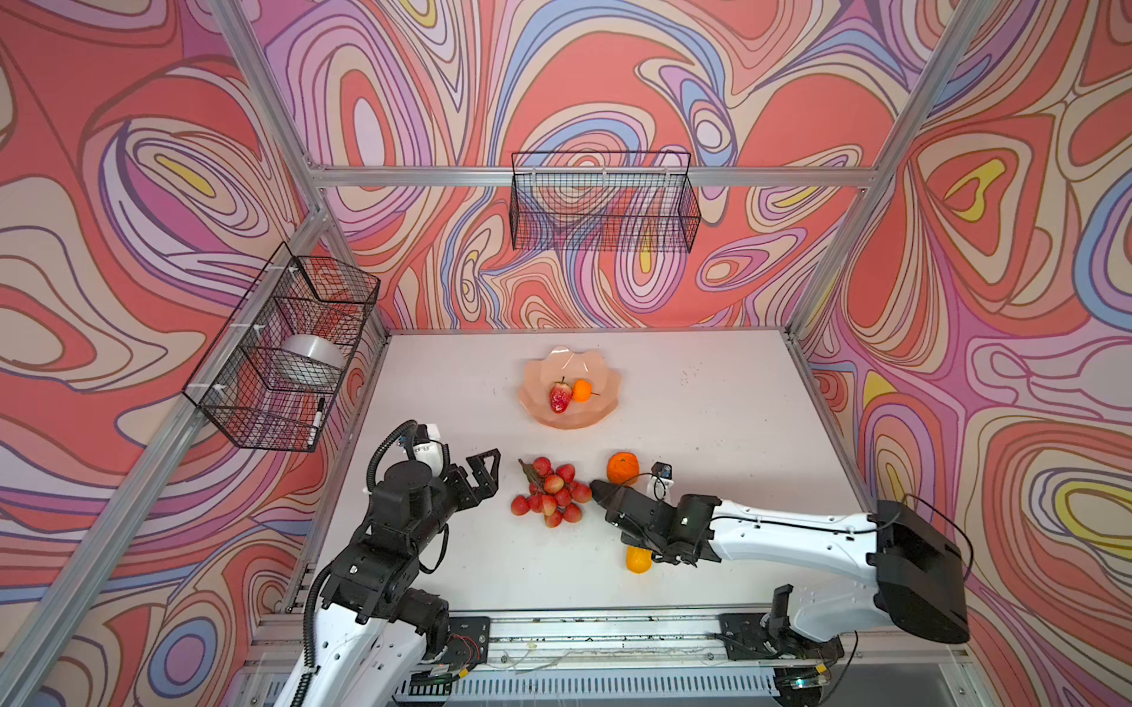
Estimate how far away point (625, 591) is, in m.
0.80
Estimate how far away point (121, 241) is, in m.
0.54
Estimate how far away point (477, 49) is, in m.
0.78
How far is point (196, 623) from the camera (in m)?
0.64
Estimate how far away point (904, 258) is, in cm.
86.9
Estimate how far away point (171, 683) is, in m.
0.59
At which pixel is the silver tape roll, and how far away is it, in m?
(311, 358), 0.716 m
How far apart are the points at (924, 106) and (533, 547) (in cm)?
112.3
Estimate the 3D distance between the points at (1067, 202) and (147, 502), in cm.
126.2
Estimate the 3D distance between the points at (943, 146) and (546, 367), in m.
0.91
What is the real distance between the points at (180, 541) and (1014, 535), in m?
1.24
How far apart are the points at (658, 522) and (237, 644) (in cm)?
71.9
